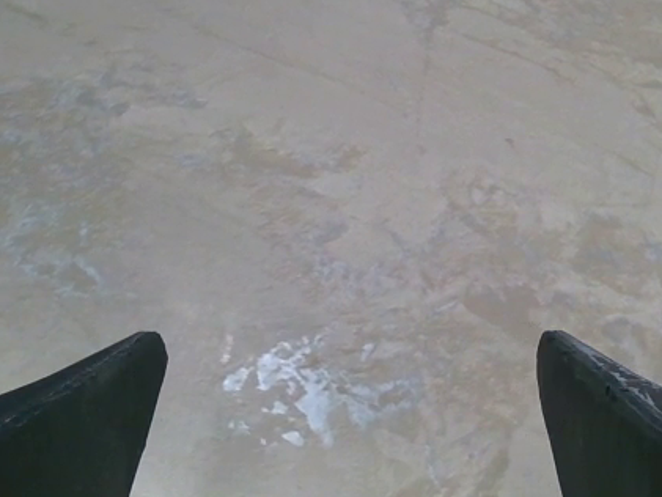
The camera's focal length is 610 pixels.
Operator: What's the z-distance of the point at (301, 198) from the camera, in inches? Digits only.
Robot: 11.5
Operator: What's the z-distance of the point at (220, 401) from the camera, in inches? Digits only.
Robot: 9.7
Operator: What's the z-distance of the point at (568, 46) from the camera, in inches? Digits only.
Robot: 14.1
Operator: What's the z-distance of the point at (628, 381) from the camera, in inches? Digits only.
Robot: 4.1
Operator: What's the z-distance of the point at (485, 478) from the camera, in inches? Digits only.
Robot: 9.4
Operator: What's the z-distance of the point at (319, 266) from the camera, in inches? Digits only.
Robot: 10.9
